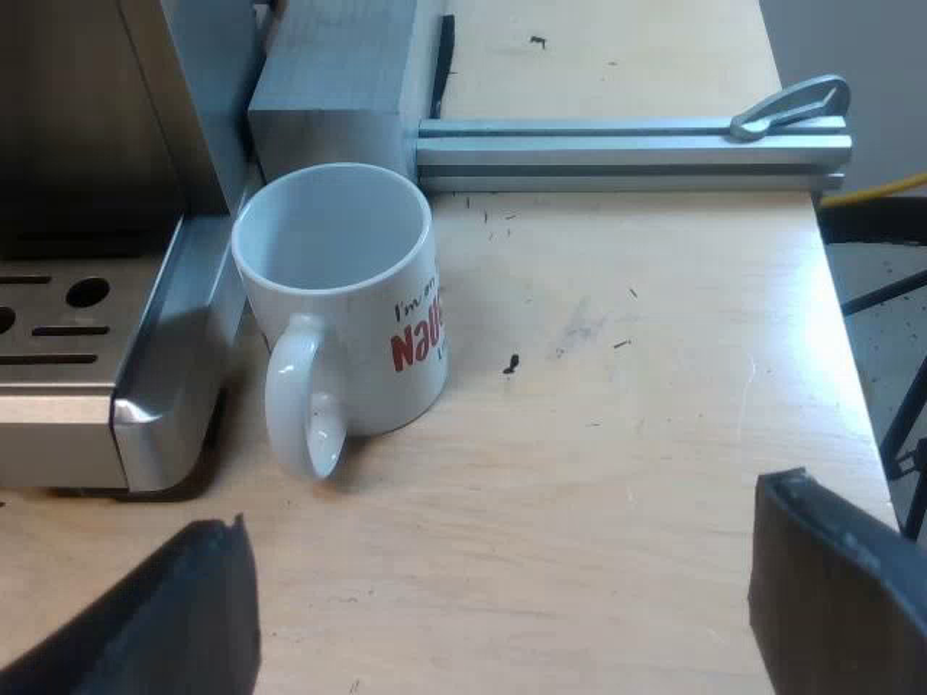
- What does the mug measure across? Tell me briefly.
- Just about 7.4 centimetres.
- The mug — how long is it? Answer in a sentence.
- It's 12.2 centimetres long.
